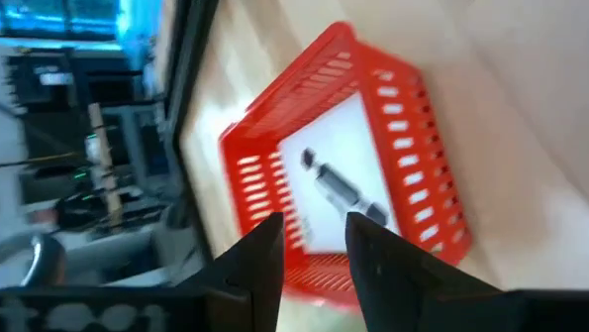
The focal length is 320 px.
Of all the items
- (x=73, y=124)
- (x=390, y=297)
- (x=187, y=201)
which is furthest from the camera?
(x=73, y=124)

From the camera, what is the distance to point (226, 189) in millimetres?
397

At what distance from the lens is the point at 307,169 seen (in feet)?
0.779

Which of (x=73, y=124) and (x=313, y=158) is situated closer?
(x=313, y=158)

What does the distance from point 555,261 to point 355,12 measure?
148 millimetres

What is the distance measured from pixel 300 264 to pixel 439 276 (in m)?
0.184

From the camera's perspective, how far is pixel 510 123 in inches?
4.84

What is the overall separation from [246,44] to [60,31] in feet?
16.184

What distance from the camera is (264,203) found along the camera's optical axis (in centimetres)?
25.1

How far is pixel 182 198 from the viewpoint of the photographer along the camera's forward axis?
0.517 meters

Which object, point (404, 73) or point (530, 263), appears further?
point (404, 73)

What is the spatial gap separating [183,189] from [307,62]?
42.4 cm

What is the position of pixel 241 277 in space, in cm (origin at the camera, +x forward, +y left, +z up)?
(6.2, 1.1, -2.2)

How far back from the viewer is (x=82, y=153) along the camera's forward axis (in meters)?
3.684

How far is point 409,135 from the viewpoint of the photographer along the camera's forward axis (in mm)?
140

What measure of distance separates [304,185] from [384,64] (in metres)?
0.124

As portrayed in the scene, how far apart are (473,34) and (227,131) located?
165 mm

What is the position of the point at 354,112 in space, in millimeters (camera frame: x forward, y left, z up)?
(189, -35, 31)

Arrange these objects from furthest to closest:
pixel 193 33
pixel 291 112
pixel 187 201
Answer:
pixel 187 201, pixel 193 33, pixel 291 112

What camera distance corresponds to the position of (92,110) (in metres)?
3.468

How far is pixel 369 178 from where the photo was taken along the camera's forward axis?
7.35 inches

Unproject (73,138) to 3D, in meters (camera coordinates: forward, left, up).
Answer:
(3.667, 2.580, 0.324)

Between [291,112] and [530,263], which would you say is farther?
[291,112]
